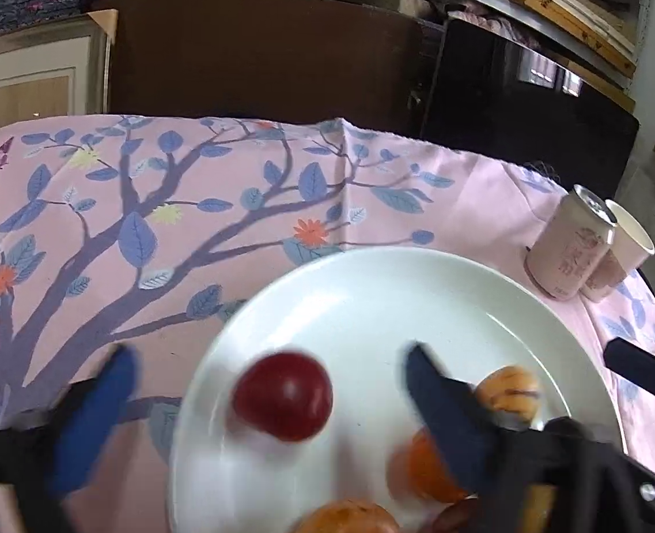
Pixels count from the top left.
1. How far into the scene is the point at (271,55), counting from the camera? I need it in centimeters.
78 centimeters
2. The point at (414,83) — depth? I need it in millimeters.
879 millimeters
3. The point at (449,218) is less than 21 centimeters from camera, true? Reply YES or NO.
NO
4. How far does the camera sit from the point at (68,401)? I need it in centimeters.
7 centimeters
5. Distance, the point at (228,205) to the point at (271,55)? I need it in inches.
28 inches
